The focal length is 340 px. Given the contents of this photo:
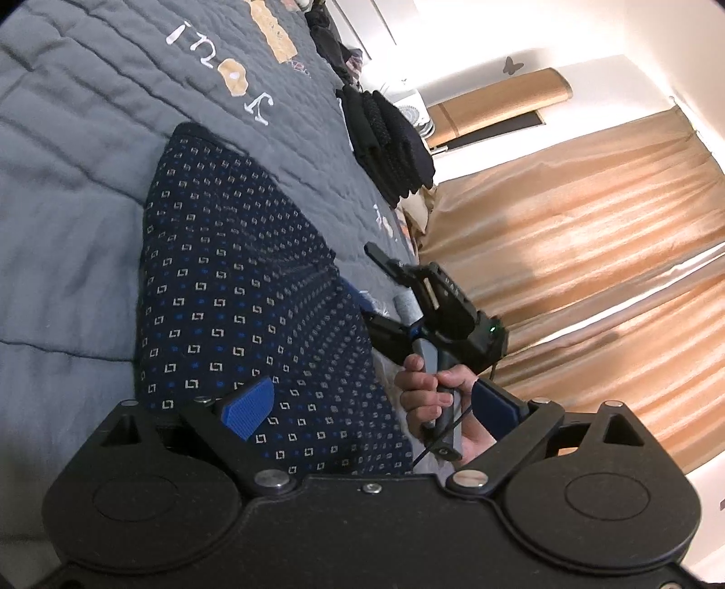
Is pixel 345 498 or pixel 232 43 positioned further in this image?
pixel 232 43

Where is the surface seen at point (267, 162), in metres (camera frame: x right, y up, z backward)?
(-0.119, 0.157, -0.355)

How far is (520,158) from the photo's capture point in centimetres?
154.9

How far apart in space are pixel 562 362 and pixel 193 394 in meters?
1.476

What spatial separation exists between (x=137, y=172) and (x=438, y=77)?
2121 mm

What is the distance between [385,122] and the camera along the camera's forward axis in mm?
828

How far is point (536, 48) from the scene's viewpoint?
5.174 ft

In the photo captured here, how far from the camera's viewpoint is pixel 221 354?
0.517ft

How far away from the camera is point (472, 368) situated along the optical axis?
342 mm

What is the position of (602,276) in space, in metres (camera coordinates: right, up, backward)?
(1.083, 0.107, -1.313)

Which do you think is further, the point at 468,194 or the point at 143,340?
the point at 468,194

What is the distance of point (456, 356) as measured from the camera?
0.339 m

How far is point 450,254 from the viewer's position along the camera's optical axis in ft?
5.521

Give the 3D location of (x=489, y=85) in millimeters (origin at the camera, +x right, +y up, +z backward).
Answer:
(764, 1379, -1780)

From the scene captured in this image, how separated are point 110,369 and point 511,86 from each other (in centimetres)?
231.5

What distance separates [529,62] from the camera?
1699mm

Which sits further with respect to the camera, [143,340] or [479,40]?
[479,40]

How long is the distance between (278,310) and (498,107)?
2.075 m

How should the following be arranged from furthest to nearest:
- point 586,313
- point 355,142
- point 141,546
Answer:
point 586,313 > point 355,142 > point 141,546

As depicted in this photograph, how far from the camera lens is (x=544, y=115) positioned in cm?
168.5

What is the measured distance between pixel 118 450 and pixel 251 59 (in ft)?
1.736

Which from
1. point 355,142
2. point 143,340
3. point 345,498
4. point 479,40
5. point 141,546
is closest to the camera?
point 141,546

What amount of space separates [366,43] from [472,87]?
858 millimetres
